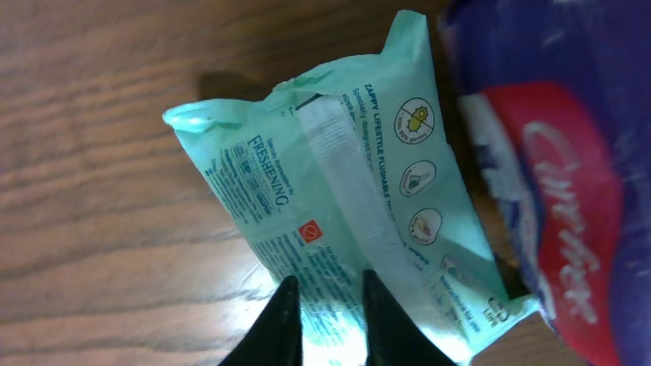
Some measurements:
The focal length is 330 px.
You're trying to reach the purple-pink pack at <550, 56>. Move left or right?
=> Right
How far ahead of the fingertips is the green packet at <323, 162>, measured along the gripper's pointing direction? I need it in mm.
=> 18 millimetres
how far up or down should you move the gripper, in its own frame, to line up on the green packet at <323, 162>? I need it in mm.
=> Up by 36 millimetres
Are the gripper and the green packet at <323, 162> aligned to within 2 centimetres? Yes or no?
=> No
